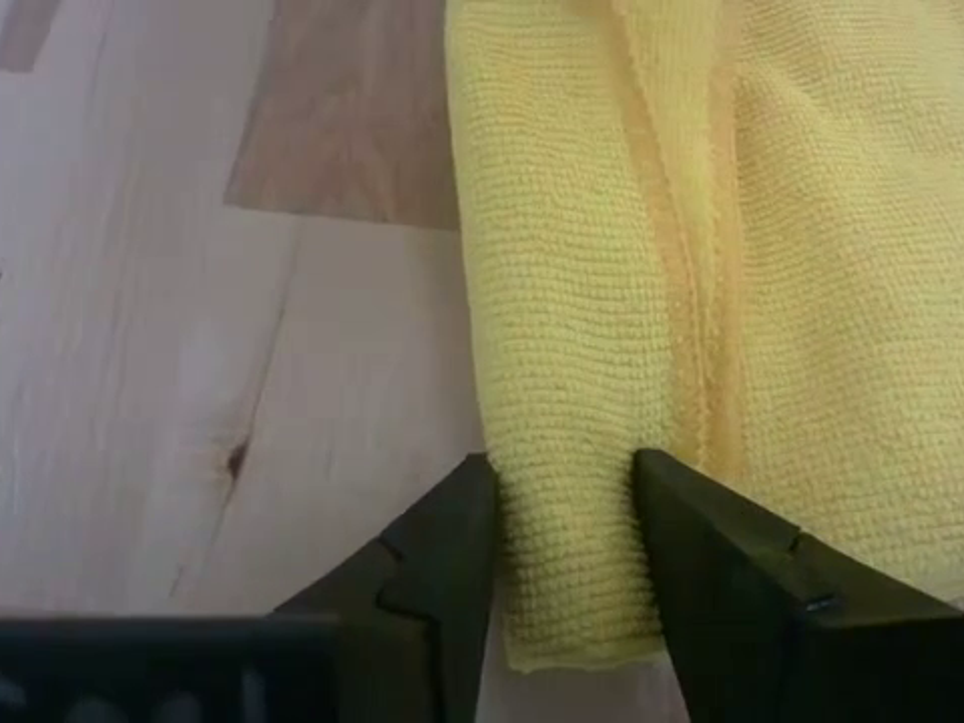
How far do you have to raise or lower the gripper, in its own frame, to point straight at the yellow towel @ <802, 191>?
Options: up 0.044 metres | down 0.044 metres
up 0.044 metres
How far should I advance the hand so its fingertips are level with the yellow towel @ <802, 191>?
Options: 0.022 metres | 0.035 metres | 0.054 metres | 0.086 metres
0.022 metres
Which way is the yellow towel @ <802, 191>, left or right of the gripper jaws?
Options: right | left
right
